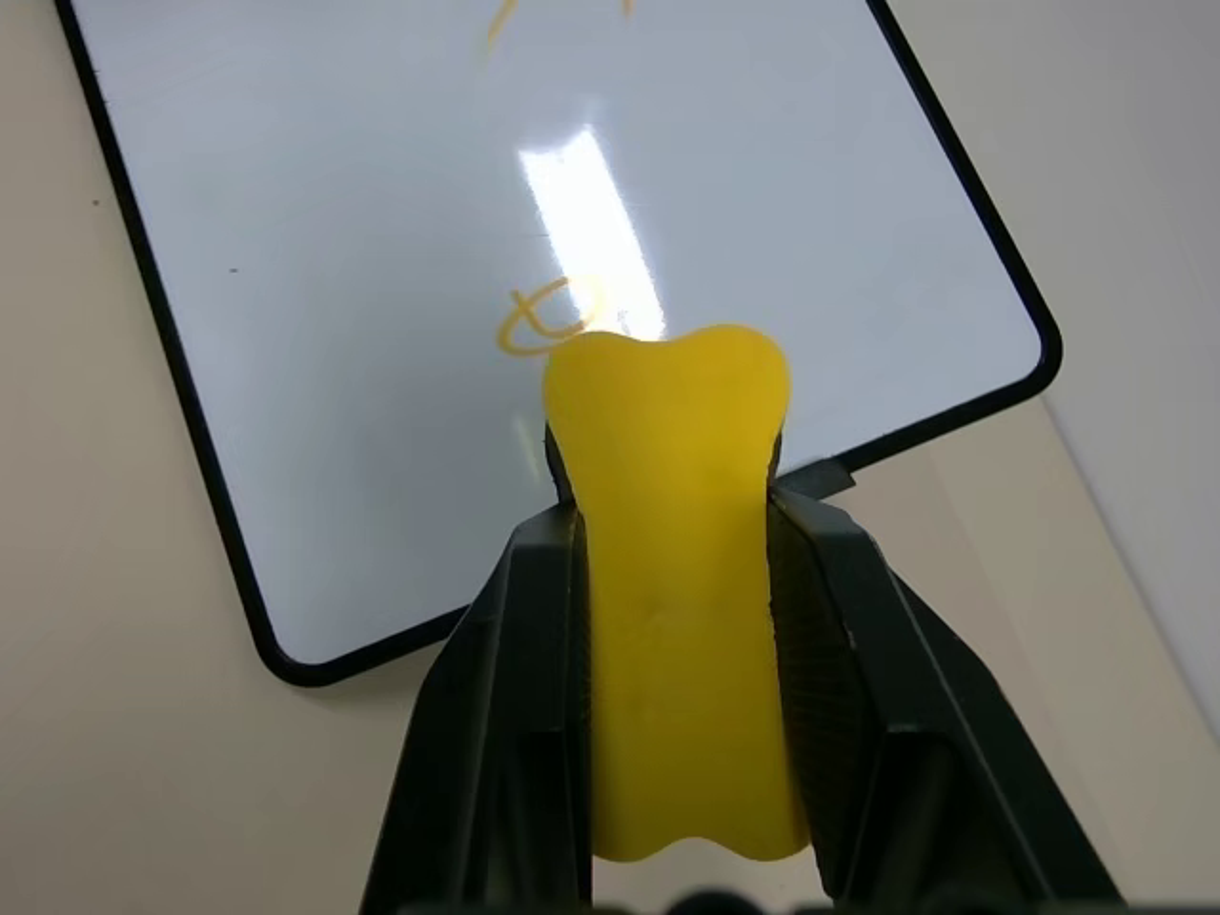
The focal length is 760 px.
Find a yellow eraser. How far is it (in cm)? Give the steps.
Location: (668, 418)
Edges: (665, 342), (686, 837)
Size in pixels = √((686 - 665)² + (837 - 342)²) = 495 px
Actual size ≈ 6.0 cm
Depth = focal length · actual size / size in pixels = 760 · 6.0 / 495 = 9.2 cm
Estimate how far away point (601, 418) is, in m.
0.096
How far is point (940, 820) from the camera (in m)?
0.061
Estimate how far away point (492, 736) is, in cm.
6.1
